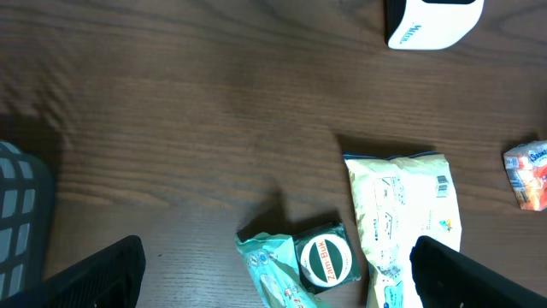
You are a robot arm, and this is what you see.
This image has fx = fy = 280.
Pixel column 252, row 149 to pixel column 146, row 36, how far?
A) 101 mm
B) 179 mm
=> B
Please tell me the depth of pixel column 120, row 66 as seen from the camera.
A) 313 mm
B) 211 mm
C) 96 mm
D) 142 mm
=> A
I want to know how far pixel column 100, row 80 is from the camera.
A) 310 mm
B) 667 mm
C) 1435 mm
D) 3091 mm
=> A
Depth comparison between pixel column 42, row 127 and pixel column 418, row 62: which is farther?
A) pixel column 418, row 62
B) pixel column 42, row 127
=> A
